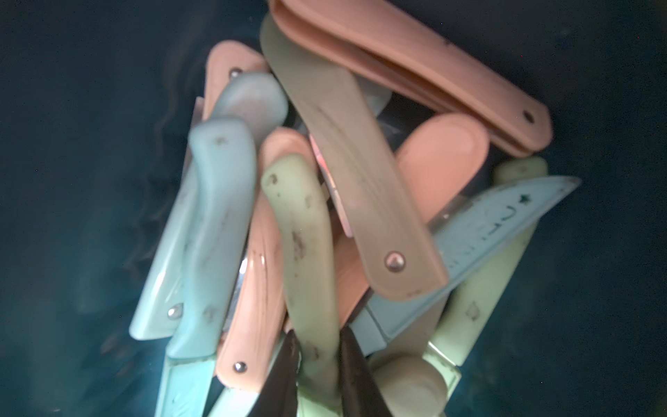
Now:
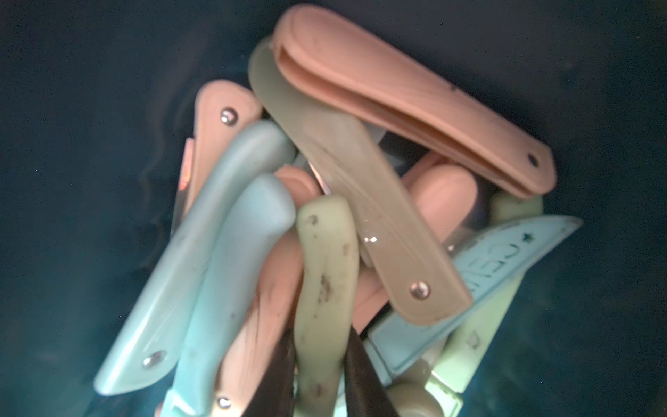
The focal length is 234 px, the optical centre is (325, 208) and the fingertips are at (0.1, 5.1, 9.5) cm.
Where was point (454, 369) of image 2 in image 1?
[452, 342]
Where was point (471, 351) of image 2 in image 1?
[470, 323]
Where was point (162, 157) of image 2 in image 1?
[174, 114]
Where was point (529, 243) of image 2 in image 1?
[526, 205]
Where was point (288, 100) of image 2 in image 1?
[289, 57]
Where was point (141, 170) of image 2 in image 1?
[154, 125]
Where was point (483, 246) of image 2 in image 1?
[479, 208]
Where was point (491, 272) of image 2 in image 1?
[487, 235]
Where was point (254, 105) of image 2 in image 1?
[261, 67]
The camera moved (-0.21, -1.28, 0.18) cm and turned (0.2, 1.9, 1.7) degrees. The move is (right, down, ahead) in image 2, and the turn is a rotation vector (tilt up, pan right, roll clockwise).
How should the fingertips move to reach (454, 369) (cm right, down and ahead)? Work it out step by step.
Same point in image 1: (452, 342)
Lens distortion: small
Corrected for the turn = (452, 342) rotated by (-0.2, -1.9, -1.7) degrees = (446, 337)
Disparity in y = 337 - 369 = -32 px
Pixels from centre = 337 - 208 = 129 px
Depth = (focal length * move down - pixels from centre * move ahead) / disparity = (234 * (-1.28) - 129 * 0.18) / (-32) = (-299.52 - 23.22) / (-32) = -322.74 / (-32) = 10.1 cm
Right of the camera: about 5.6 cm
Down from the camera: about 6.5 cm
From the fingertips = (right, down, depth) - fingertips = (5.6, 6.5, 10.1) - (0.1, 5.1, 9.5) = (5.5, 1.4, 0.6) cm
Between the fingers? no
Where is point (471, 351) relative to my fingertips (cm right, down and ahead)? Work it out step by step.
Same point in image 1: (470, 323)
Lens distortion: small
Corrected for the turn = (470, 323) rotated by (-0.2, -1.9, -1.7) degrees = (463, 318)
Disparity in y = 318 - 351 = -33 px
Pixels from centre = 318 - 208 = 110 px
Depth = (focal length * move down - pixels from centre * move ahead) / disparity = (234 * (-1.28) - 110 * 0.18) / (-33) = (-299.52 - 19.8) / (-33) = -319.32 / (-33) = 9.7 cm
Right of the camera: about 6.1 cm
Down from the camera: about 5.5 cm
From the fingertips = (right, down, depth) - fingertips = (6.1, 5.5, 9.7) - (0.1, 5.1, 9.5) = (6.0, 0.4, 0.2) cm
Between the fingers? no
